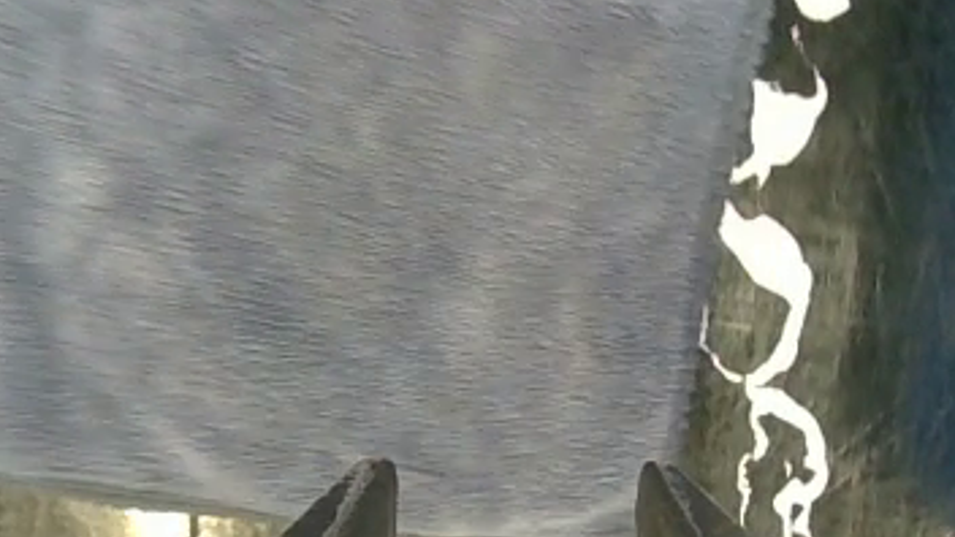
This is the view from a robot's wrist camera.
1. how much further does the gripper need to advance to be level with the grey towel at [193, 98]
10.4 cm
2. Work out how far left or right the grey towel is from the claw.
6.8 cm left
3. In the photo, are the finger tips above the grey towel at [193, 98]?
no
